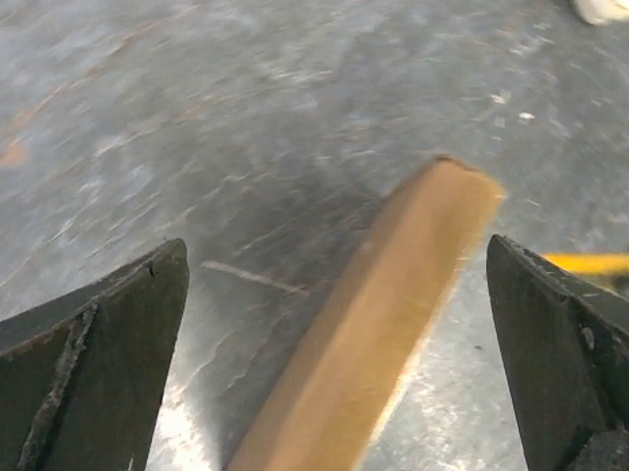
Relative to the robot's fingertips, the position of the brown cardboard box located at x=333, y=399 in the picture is lower.
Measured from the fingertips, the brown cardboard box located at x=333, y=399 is 3.5 inches away.
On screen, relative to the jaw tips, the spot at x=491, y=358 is lower.
